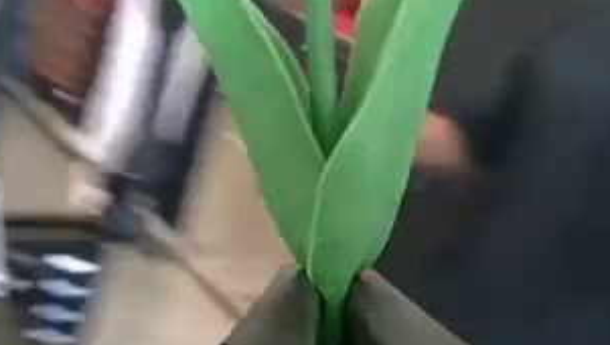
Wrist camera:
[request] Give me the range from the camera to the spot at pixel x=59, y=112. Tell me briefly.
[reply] Looks like 362.1cm.
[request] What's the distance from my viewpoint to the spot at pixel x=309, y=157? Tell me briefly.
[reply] About 10.3cm from the camera.
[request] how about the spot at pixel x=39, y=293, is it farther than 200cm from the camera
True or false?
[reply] False.
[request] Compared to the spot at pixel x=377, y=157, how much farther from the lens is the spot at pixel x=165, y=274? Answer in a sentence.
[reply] That's about 268.0cm.
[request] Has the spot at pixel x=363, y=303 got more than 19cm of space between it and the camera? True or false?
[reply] False.
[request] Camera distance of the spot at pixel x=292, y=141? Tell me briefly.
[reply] About 10.3cm from the camera.
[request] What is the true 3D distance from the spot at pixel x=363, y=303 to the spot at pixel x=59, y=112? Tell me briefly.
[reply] Roughly 381.3cm in a straight line.
